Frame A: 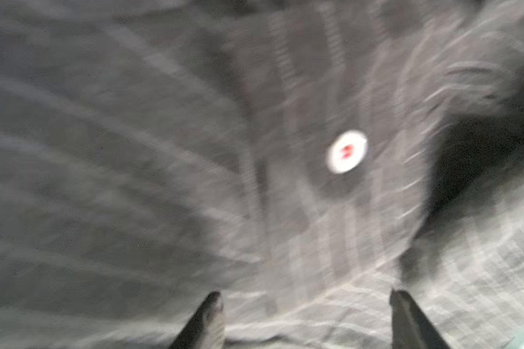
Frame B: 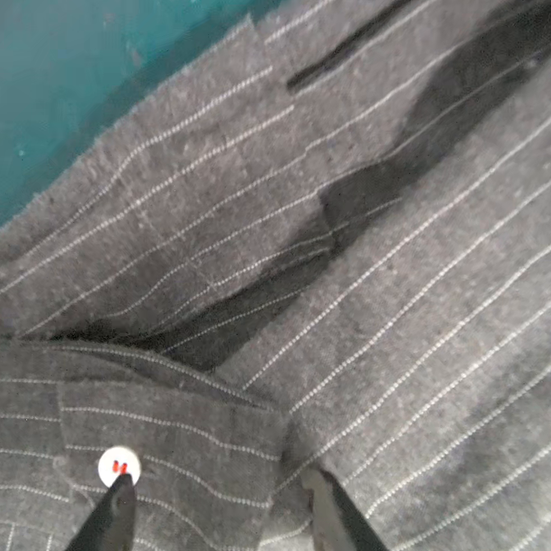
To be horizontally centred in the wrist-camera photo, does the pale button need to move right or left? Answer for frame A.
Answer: Left.
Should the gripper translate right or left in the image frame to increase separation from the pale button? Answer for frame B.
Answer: Right.
